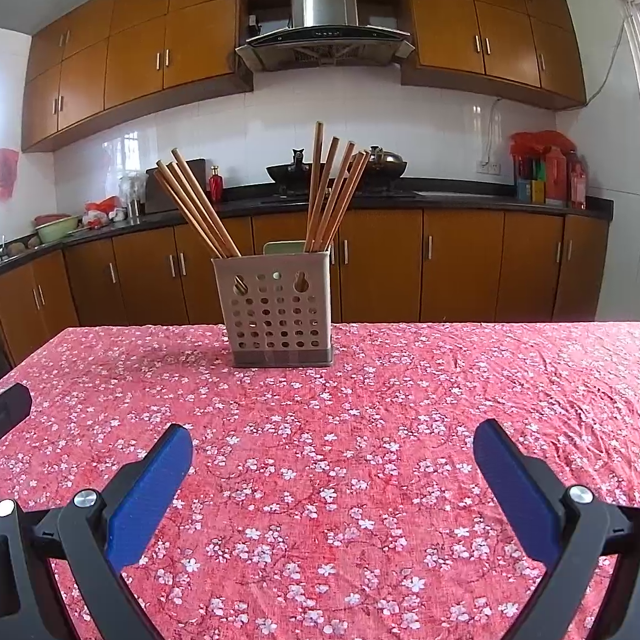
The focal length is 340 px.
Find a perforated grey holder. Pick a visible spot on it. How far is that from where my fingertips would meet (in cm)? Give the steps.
Where the fingertips would meet: pixel (336, 421), depth ≈ 12.9 cm
Perforated grey holder: pixel (278, 324), depth ≈ 39.0 cm
Forward = object depth − fingertip depth = 39.0 − 12.9 = 26.1 cm
Right of the fingertips ≈ -6.5 cm
Down from the fingertips ≈ -4.1 cm
Total distance = √(forward² + right² + down²) = √(26.1² + (-6.5)² + (-4.1)²) = 27.2 cm
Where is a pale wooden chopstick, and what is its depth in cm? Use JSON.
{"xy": [219, 224], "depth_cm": 32.1}
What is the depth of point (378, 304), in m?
1.566
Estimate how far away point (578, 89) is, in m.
1.222
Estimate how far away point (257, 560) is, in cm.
18.1
